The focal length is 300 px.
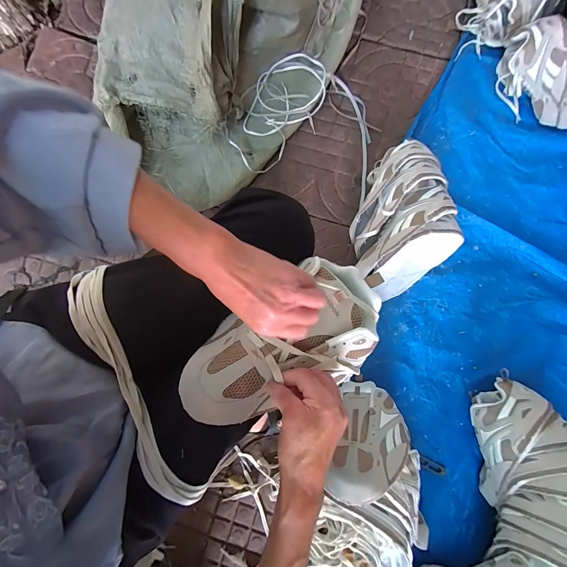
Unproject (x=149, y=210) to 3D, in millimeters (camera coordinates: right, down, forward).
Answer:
(-104, -57, 232)

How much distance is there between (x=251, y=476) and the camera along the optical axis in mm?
650

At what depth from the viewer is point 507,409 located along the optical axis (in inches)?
21.88

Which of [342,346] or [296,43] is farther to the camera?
[296,43]

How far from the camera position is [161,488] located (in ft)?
1.045

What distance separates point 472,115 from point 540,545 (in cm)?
88.8

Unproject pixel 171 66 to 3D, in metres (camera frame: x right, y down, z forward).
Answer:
(-0.254, -0.491, 0.673)

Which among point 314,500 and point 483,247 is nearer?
point 314,500

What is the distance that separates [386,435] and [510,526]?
27.1 cm

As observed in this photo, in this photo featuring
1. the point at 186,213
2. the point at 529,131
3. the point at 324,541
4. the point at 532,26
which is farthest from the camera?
the point at 529,131

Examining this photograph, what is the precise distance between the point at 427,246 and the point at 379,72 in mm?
490

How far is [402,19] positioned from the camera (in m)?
0.827

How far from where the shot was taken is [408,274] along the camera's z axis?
704 millimetres

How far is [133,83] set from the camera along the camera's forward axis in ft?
2.134

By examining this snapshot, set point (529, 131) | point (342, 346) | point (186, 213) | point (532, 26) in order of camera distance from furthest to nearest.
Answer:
point (529, 131)
point (532, 26)
point (342, 346)
point (186, 213)

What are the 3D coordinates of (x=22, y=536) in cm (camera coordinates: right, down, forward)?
(-17.8, 17.2, 20.3)

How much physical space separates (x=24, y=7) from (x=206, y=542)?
133.8cm

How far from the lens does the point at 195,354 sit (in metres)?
0.335

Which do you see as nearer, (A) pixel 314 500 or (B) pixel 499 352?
(A) pixel 314 500

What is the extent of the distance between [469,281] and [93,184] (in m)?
0.764

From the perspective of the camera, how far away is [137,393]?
13.32 inches

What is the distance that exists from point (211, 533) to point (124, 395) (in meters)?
0.509

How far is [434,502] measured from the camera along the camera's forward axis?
63.1cm
